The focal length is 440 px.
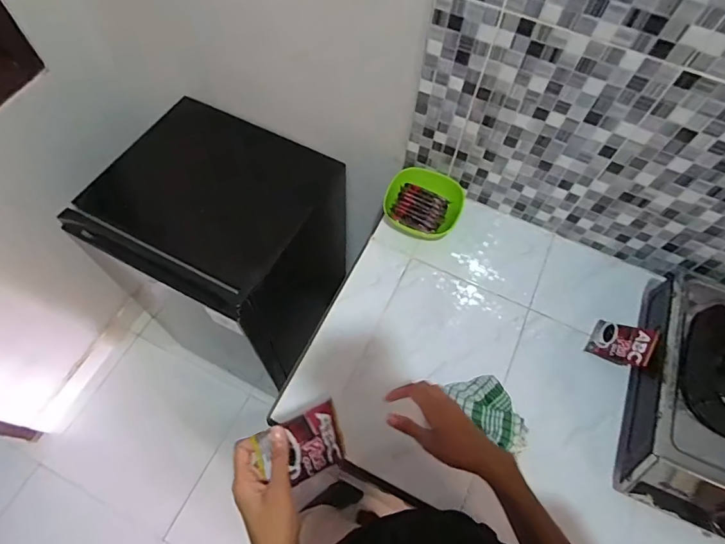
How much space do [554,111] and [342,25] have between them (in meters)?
0.457

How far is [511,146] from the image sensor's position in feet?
2.580

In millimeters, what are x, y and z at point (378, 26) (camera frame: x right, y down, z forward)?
(31, -472, 840)

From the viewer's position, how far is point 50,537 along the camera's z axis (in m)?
1.310

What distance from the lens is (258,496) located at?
1.431 feet

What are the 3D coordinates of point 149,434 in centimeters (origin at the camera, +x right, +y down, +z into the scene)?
(-72.2, 55.0, 147.8)

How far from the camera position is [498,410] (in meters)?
0.711

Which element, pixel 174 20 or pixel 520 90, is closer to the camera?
pixel 520 90

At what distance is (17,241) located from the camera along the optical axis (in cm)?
130.7

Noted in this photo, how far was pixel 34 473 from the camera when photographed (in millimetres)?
1370

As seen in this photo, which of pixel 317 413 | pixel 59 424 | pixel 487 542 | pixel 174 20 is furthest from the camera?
pixel 59 424

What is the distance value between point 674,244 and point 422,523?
655mm

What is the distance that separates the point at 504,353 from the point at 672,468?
0.289 m

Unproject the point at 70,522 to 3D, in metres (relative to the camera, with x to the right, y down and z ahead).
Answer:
(-0.883, 0.757, 1.320)

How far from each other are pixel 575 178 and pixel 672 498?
0.519 meters

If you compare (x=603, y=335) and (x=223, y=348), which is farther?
(x=223, y=348)

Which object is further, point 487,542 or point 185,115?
point 185,115

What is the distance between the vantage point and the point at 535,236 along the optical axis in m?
0.882

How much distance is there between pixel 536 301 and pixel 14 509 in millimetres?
1627

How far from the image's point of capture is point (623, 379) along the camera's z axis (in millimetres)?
741

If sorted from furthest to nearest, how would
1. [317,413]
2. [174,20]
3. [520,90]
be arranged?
[174,20]
[520,90]
[317,413]

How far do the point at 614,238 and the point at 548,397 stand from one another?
0.335 m

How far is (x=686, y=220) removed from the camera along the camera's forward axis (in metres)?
0.741
